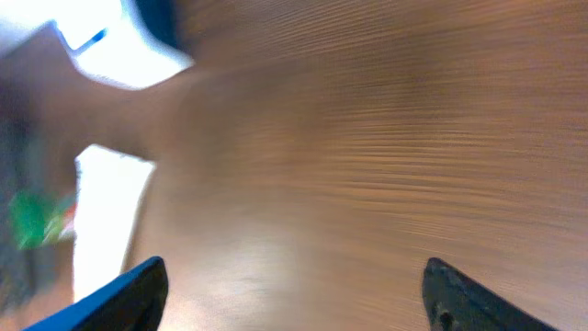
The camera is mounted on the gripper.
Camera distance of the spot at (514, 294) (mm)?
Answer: 154 millimetres
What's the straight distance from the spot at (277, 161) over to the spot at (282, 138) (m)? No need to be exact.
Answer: 0.02 metres
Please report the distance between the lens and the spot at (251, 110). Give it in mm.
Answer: 255 millimetres
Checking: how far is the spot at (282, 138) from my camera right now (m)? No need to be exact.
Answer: 0.24 metres
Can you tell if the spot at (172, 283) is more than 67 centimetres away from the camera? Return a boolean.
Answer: False
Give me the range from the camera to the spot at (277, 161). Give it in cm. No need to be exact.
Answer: 24 centimetres
